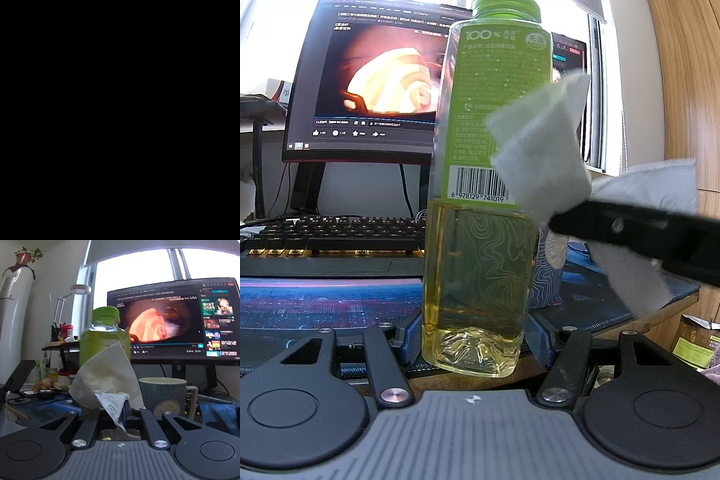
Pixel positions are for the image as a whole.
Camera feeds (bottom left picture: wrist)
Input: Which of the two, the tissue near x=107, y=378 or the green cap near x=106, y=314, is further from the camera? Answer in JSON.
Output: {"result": "green cap"}
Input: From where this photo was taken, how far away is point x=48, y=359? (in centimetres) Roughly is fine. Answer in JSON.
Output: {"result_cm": 73}
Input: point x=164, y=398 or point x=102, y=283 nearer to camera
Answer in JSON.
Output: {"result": "point x=164, y=398"}
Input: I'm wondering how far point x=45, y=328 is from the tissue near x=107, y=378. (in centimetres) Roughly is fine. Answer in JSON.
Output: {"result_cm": 104}
